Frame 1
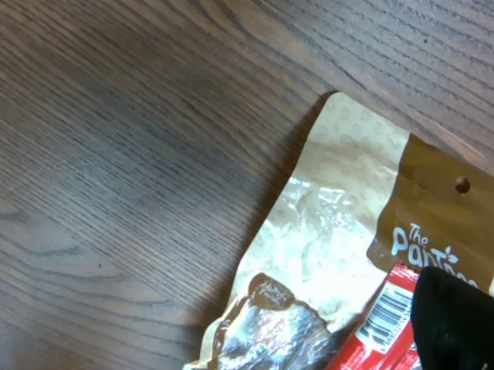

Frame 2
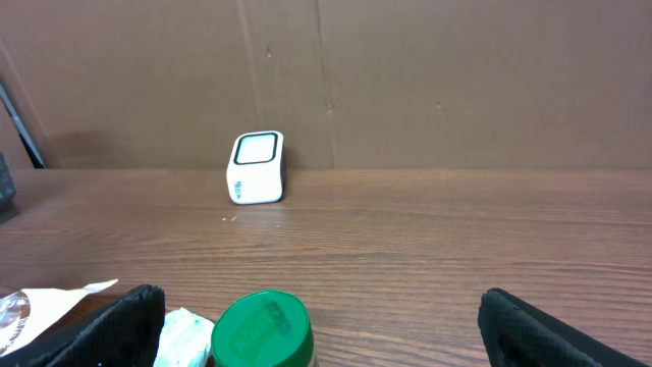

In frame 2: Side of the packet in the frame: left.
